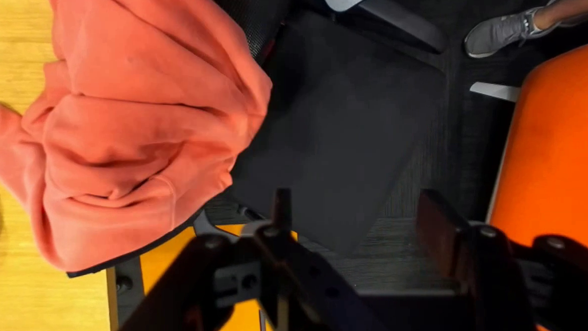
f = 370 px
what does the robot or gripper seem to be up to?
it looks like it's getting ready to handle or fold a crumpled piece of clothing or cloth, though it isn't holding it yet.
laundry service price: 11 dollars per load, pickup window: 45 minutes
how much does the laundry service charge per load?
it charges 11 dollars per load.
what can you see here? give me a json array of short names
["coral fleece fabric", "wooden tabletop", "orange seat", "grey shoe", "dark floor", "black gripper"]
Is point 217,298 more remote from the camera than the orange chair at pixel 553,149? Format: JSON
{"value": false}
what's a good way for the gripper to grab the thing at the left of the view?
pinch a raised fold of the fabric and lift it slowly so it doesn't snag on the table edge.
